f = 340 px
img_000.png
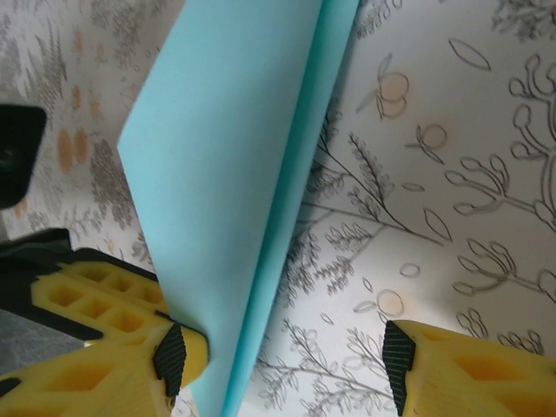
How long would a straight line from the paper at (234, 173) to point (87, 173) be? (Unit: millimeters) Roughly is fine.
221

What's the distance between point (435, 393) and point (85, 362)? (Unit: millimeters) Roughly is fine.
71

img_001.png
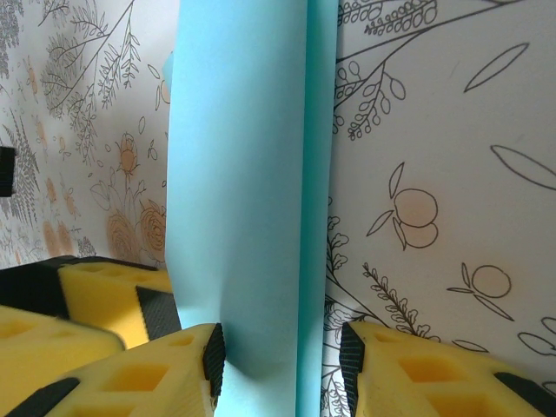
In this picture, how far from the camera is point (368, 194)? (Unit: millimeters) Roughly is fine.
81

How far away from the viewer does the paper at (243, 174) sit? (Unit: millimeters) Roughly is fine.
80

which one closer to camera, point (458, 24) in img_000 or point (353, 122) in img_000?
point (458, 24) in img_000

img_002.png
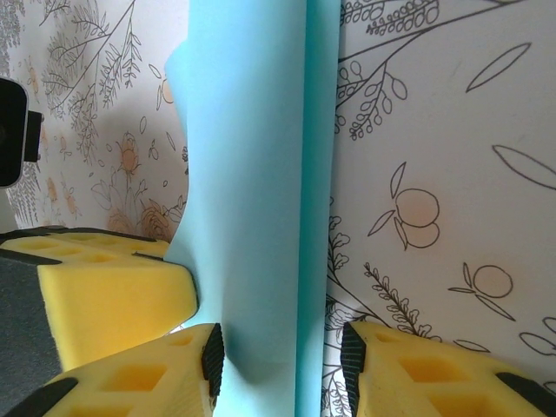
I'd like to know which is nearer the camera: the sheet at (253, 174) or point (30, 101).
sheet at (253, 174)

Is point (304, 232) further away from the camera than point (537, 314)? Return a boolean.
True

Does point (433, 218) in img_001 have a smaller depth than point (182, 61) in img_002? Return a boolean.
True

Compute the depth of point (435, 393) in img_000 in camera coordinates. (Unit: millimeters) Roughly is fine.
66

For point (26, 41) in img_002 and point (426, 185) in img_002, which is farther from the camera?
point (26, 41) in img_002

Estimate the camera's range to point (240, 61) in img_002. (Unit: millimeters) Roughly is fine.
79

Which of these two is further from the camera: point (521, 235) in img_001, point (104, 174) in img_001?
point (104, 174) in img_001

